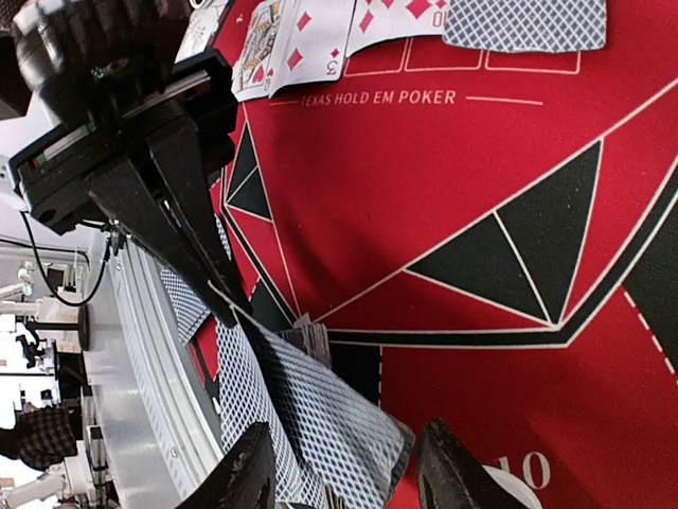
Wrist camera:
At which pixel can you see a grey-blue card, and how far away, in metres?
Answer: <334, 419>, 0.11 metres
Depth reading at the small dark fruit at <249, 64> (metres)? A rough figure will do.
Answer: I'd need a view that shows the small dark fruit, and this one doesn't.
